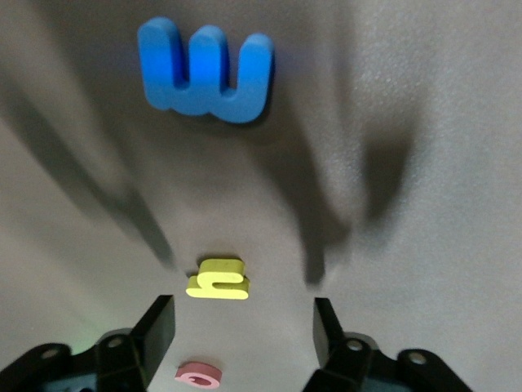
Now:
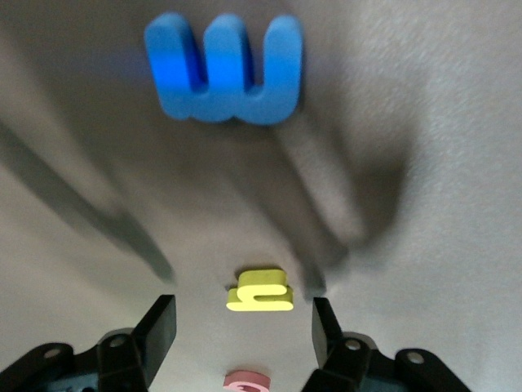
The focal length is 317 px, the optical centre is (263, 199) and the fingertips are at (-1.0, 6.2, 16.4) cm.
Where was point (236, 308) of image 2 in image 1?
[195, 294]
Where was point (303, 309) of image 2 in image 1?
[258, 299]
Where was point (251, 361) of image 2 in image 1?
[204, 351]
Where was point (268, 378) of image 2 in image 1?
[219, 370]
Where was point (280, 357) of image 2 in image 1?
[233, 348]
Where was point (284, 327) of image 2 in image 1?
[238, 316]
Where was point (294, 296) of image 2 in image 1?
[249, 286]
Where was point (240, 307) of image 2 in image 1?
[198, 293]
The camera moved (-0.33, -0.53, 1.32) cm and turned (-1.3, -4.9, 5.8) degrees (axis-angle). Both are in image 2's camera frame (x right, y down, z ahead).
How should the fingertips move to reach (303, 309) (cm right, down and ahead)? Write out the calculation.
Same point in image 1: (258, 299)
Lens distortion: small
Corrected for the turn = (258, 299) rotated by (1.3, 4.9, -5.8) degrees = (295, 290)
Disparity in y = 290 - 309 = -19 px
Pixels from centre = 290 - 199 = 91 px
Depth = (focal length · move down - pixels from centre · move ahead) / disparity = (317 · (-0.53) - 91 · 1.32) / (-19) = (-168.01 - 120.12) / (-19) = -288.13 / (-19) = 15.2 cm
Right of the camera = (x - centre x) · depth / focal length = (303 - 263) · 15.2 / 317 = 1.9 cm
Down from the camera = (y - centre y) · depth / focal length = (309 - 199) · 15.2 / 317 = 5.3 cm
Offset = (right, down, depth) - fingertips = (1.9, 5.3, 15.2) - (-1.0, 6.2, 16.4) = (2.9, -0.9, -1.2) cm
If I closed now, would that point be between the fingertips? maybe
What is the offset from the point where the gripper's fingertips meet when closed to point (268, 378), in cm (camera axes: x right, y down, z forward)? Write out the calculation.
Same point in image 1: (219, 370)
Lens distortion: small
Corrected for the turn = (219, 370) rotated by (1.3, 4.9, -5.8) degrees = (263, 362)
Disparity in y = 362 - 378 = -16 px
Pixels from centre = 362 - 199 = 163 px
Depth = (focal length · move down - pixels from centre · move ahead) / disparity = (317 · (-0.53) - 163 · 1.32) / (-16) = (-168.01 - 215.16) / (-16) = -383.17 / (-16) = 23.9 cm
Right of the camera = (x - centre x) · depth / focal length = (268 - 263) · 23.9 / 317 = 0.4 cm
Down from the camera = (y - centre y) · depth / focal length = (378 - 199) · 23.9 / 317 = 13.5 cm
Offset = (right, down, depth) - fingertips = (0.4, 13.5, 23.9) - (-1.0, 6.2, 16.4) = (1.4, 7.3, 7.5) cm
If I closed now, would that point be between the fingertips? no
